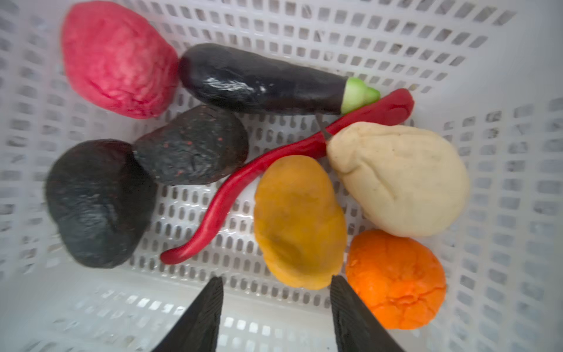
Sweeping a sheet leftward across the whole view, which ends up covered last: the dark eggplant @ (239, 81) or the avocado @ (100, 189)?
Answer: The avocado.
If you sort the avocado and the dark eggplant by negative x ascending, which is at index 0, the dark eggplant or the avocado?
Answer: The dark eggplant.
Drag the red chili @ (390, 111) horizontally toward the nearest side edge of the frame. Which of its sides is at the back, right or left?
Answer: Left.
